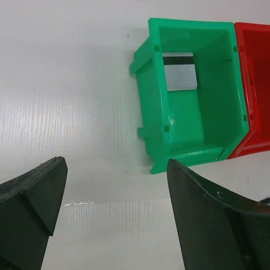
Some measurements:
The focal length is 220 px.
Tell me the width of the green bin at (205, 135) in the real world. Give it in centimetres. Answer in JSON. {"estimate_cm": 12.9}
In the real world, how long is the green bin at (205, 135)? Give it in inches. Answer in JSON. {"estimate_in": 7.2}
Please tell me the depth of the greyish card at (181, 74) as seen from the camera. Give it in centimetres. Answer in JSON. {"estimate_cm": 32.8}
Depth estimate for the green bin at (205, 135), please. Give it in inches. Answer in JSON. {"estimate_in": 13.2}
